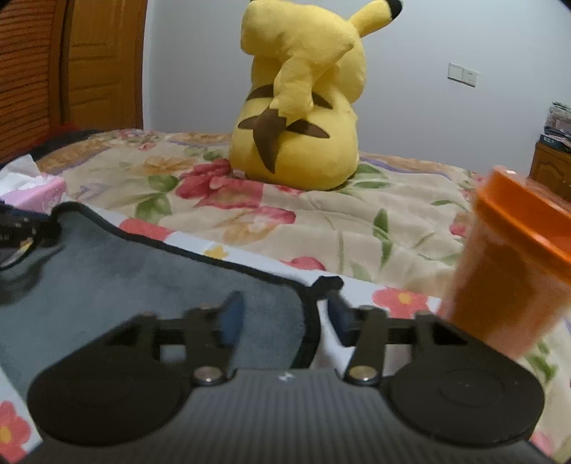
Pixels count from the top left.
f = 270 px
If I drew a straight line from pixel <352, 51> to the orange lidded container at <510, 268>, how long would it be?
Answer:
43.1cm
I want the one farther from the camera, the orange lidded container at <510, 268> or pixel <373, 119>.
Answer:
Pixel <373, 119>
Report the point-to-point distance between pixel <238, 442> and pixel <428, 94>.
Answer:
149.4cm
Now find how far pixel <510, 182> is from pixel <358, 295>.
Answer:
15.5cm
